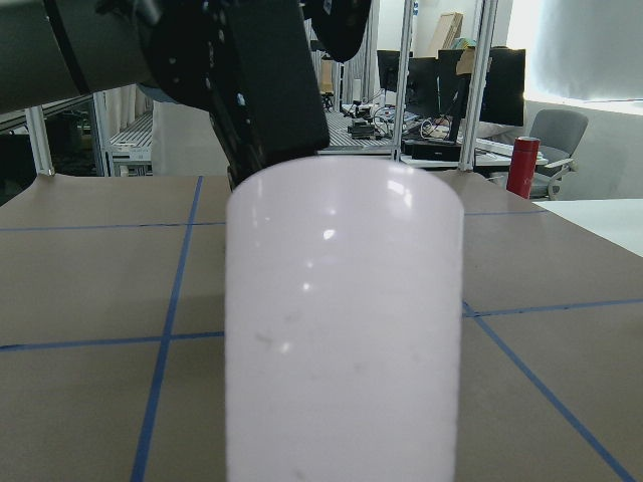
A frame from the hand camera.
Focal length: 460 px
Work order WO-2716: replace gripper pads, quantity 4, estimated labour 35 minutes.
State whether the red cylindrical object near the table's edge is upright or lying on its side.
The red cylindrical object is standing upright.

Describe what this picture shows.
A glossy whitish cylindrical object stands close to the camera on a brownish table marked with blue lines, with dark robotic equipment above it and a red cylinder, monitors and an office chair in the background.

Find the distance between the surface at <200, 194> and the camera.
111.9 cm

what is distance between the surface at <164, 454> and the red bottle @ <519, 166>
117.4 cm

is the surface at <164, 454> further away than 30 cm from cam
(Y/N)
Y

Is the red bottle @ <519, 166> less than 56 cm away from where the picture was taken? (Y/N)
N

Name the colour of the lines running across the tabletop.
Blue

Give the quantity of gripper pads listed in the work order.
The work order lists a quantity of 4 gripper pads.

